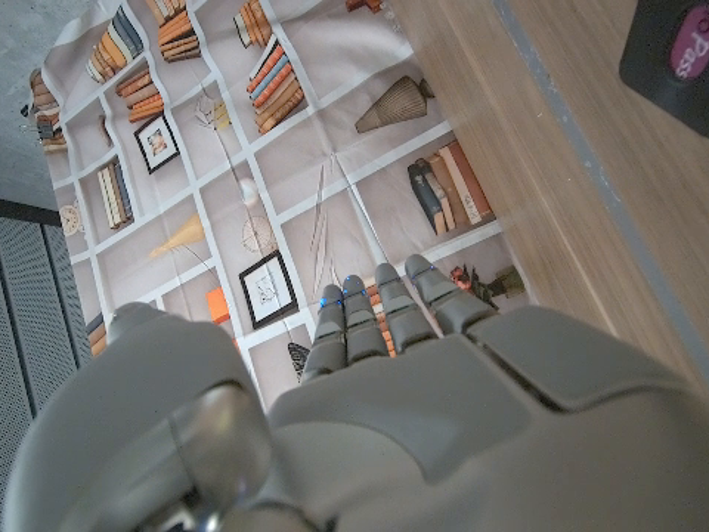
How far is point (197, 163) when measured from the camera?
0.66 m

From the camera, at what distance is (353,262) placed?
0.56m

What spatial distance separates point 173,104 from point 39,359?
3.454 ft

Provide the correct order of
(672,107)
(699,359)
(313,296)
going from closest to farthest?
(672,107), (699,359), (313,296)

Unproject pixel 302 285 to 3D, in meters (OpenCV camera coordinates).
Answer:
(-0.096, 0.033, 0.578)

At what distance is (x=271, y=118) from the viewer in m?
0.63

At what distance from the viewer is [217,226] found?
0.63 m

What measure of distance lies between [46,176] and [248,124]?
1.13m

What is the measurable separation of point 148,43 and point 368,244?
27.58 inches

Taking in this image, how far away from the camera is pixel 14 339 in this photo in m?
1.02

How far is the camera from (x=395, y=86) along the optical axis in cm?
58.2

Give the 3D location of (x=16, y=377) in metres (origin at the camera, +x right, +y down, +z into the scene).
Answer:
(-1.149, 0.348, 0.988)

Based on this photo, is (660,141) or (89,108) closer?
(660,141)

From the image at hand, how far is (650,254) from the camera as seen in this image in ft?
0.84

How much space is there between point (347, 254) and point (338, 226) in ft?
0.16

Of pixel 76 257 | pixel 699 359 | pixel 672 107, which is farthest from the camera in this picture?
pixel 76 257

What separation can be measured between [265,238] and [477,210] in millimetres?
365

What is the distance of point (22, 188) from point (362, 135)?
144.2cm

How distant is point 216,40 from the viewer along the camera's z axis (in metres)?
0.69

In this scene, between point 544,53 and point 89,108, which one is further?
point 89,108

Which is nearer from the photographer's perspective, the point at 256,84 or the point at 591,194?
the point at 591,194

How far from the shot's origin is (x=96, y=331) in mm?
669

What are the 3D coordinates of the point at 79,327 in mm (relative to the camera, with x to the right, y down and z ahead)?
(-1152, 235, 1246)
